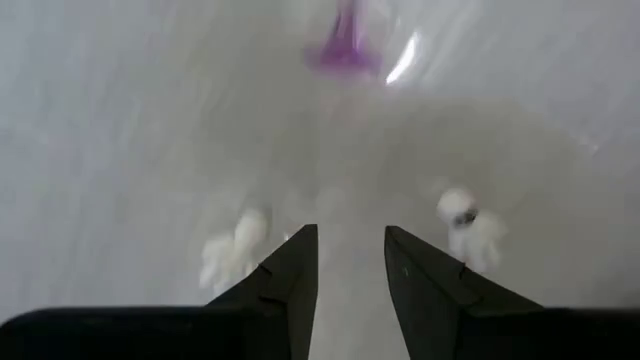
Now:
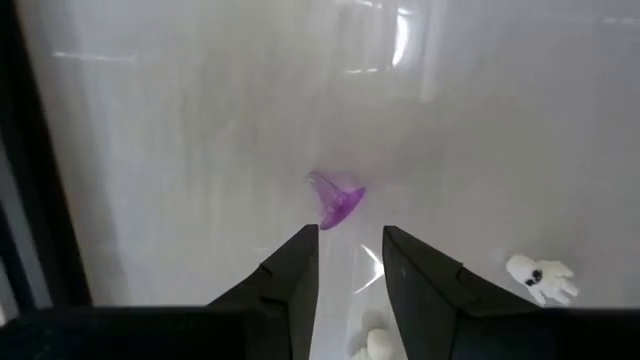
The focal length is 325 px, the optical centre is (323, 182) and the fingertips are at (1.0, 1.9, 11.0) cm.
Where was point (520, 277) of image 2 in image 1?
[449, 209]
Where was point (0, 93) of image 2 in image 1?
out of view
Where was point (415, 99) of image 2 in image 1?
out of view
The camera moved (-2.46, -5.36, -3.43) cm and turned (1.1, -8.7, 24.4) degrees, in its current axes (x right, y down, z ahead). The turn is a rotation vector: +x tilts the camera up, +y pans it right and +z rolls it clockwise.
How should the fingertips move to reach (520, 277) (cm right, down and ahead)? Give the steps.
Same point in image 1: (449, 209)
Lens distortion: small
With the camera's turn undone = (449, 209) rotated by (-1.1, 8.7, -24.4) degrees = (510, 148)
Disparity in y = 148 - 277 = -129 px
Pixels from centre = 148 - 182 = -34 px
Depth = (focal length * move down - pixels from centre * move ahead) / disparity = (325 * (-5.36) - (-34) * (-3.43)) / (-129) = (-1742 - 116.62) / (-129) = -1858.62 / (-129) = 14.4 cm
Right of the camera = (x - centre x) * depth / focal length = (520 - 323) * 14.4 / 325 = 8.7 cm
Down from the camera = (y - centre y) * depth / focal length = (277 - 182) * 14.4 / 325 = 4.2 cm
From the fingertips = (right, down, depth) - fingertips = (8.7, 4.2, 14.4) - (1.0, 1.9, 11.0) = (7.7, 2.3, 3.4) cm
Between the fingers? no
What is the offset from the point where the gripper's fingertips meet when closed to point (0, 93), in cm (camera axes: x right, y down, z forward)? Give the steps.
Same point in image 1: out of view, so can't triangulate
Depth by eye ~ 10.8 cm
Right of the camera = (x - centre x) * depth / focal length = (0 - 323) * 10.8 / 325 = -10.7 cm
Down from the camera = (y - centre y) * depth / focal length = (93 - 182) * 10.8 / 325 = -3.0 cm
From the fingertips = (right, down, depth) - fingertips = (-10.7, -3.0, 10.8) - (1.0, 1.9, 11.0) = (-11.7, -4.9, -0.2) cm
Between the fingers? no
